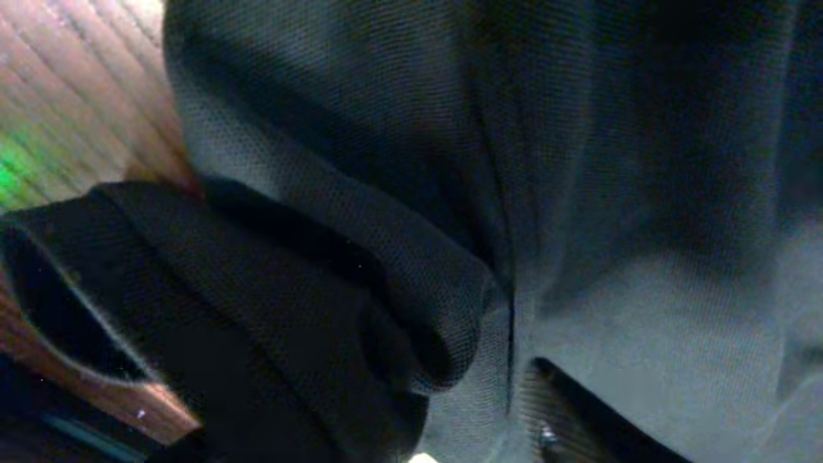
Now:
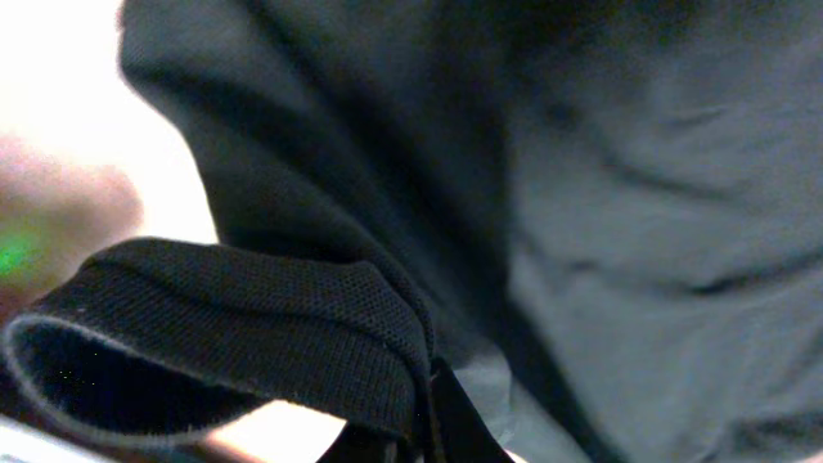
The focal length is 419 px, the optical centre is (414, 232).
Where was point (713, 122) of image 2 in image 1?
out of view
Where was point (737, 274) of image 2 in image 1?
out of view
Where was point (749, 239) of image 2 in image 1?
out of view
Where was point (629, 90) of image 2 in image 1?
out of view
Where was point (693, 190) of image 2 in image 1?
out of view
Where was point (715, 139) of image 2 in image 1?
out of view
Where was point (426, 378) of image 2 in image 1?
on the gripper
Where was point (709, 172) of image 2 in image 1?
out of view
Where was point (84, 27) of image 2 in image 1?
out of view
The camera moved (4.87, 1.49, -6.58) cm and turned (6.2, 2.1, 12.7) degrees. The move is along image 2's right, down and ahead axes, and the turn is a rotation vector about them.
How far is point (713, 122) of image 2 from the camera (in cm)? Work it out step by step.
Match in image 1: out of view, so can't triangulate
Depth by eye ≈ 19.6 cm
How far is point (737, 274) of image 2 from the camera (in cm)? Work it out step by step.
Match in image 1: out of view, so can't triangulate
Depth by eye ≈ 23.7 cm
